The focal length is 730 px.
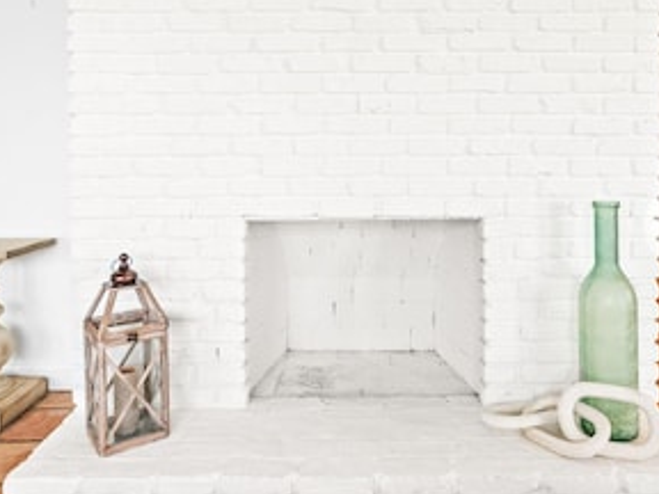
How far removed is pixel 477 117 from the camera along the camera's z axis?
7.99ft

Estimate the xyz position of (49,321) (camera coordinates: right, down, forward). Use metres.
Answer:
(-1.31, 0.33, 3.54)

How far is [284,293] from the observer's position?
3.04 meters

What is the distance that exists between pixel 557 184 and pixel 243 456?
133cm

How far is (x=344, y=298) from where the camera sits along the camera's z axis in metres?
3.05

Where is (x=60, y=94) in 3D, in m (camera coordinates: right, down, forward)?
(-1.23, -0.71, 3.33)

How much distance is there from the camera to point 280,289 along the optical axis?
2994 mm

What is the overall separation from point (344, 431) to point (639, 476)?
2.89 ft

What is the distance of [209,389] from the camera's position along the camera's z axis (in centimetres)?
260

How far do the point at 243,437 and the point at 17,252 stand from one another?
1385 millimetres

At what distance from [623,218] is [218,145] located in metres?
1.40

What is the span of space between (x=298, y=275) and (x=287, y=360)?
1.11ft

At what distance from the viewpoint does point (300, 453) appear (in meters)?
2.28

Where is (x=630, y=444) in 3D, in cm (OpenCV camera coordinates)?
(90, 58, 224)

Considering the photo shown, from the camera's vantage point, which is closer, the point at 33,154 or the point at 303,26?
the point at 303,26

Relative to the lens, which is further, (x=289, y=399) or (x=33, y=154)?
(x=33, y=154)

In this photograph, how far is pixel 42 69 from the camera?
10.9 feet

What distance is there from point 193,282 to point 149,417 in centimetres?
45

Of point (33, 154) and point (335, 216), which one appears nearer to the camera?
point (335, 216)

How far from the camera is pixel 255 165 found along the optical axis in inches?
97.7

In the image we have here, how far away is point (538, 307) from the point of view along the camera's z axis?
2.51 metres
